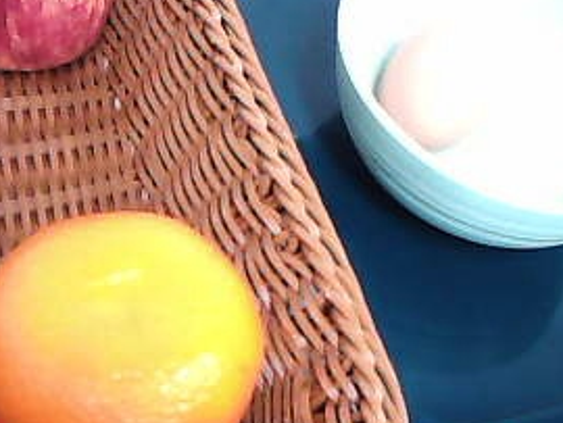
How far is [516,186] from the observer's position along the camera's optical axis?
1.220 ft

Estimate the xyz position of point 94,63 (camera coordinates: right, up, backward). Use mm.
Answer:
(-70, 55, -366)

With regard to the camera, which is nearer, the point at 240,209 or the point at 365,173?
the point at 240,209

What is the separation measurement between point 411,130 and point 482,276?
0.204 ft

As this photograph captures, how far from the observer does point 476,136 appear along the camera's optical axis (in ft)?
1.255

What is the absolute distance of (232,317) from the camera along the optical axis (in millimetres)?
244

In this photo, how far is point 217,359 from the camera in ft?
0.778

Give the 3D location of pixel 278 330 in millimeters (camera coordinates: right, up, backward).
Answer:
(-1, -35, -274)

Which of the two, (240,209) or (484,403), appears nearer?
(240,209)

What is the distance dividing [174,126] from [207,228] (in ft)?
0.135

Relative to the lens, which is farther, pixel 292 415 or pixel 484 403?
pixel 484 403

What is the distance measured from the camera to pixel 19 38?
318 millimetres

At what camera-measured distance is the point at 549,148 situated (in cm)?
38.3

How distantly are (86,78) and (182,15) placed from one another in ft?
0.167

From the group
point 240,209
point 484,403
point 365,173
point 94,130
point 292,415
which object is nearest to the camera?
point 292,415

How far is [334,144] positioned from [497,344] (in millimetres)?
103

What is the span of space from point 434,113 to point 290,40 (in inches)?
3.03

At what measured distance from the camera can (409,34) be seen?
15.30 inches

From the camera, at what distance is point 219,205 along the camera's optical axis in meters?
0.302

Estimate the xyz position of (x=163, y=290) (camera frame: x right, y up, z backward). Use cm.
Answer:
(-3.0, -2.0, -24.0)

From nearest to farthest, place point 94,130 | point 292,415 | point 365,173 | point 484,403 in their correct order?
point 292,415
point 484,403
point 94,130
point 365,173

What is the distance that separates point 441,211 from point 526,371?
0.217 feet

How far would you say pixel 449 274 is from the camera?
1.160 ft
